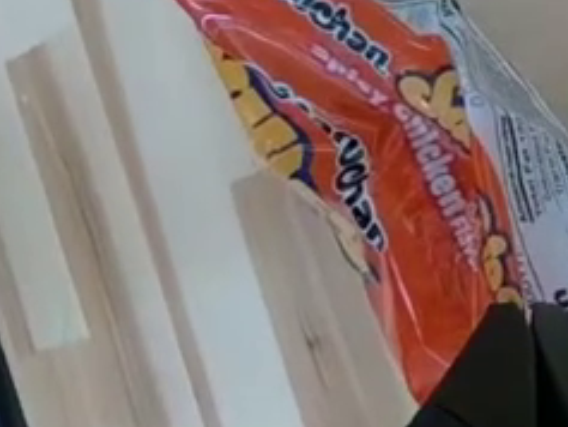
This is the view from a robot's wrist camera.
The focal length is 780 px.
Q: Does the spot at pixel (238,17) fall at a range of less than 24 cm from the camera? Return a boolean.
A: True
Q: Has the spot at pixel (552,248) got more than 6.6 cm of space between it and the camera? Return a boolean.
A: True
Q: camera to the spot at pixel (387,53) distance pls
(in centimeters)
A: 11.9 cm
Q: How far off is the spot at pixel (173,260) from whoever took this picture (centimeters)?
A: 29.1 cm
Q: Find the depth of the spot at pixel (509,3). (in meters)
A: 0.203 m
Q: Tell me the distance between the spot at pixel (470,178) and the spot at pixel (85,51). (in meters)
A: 0.217 m
